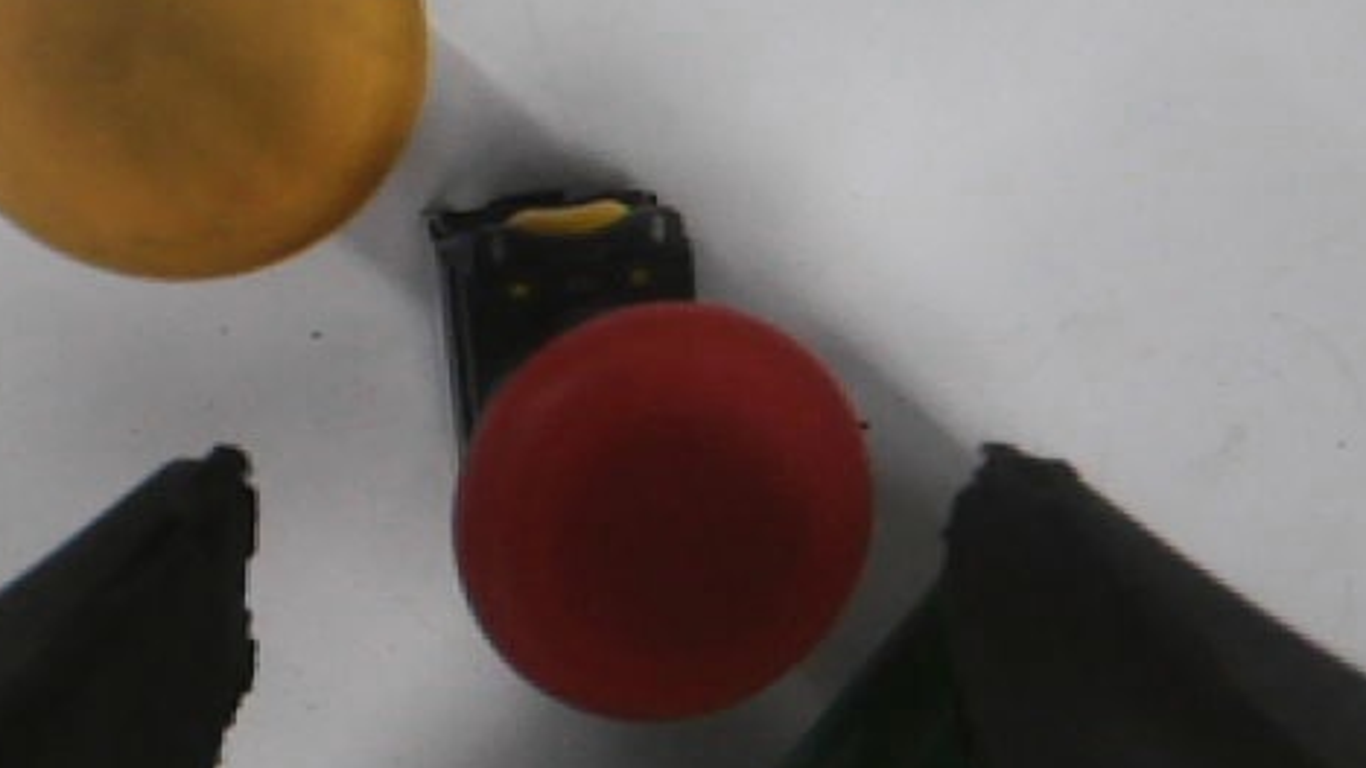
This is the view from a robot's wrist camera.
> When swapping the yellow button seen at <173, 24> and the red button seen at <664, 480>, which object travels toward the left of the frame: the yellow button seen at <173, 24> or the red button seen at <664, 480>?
the red button
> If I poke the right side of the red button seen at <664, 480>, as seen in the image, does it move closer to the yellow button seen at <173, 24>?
yes
